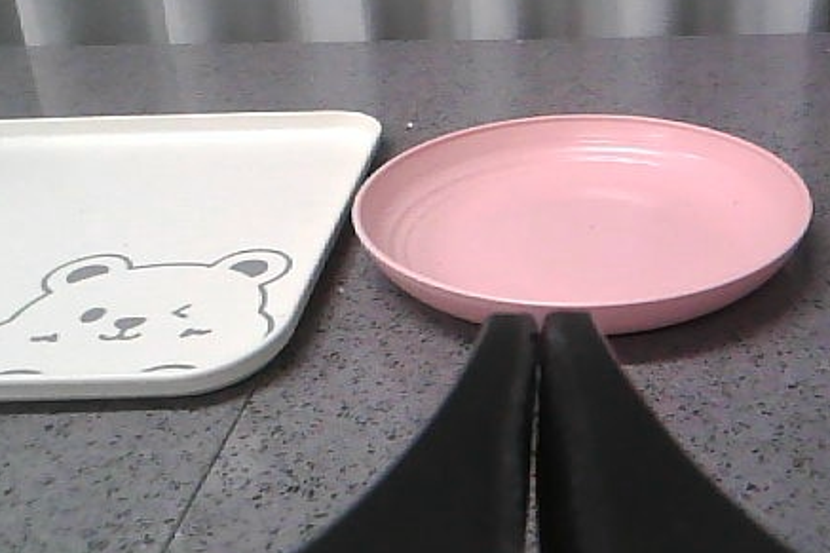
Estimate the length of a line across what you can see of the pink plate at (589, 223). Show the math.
Real size ≈ 18.2 cm
Opposite edges: (353, 215), (803, 231)
Size in the image = √((803 − 353)² + (231 − 215)²) = 450 px
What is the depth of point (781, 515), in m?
0.267
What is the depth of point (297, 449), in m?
0.299
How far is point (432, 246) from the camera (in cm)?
41.0
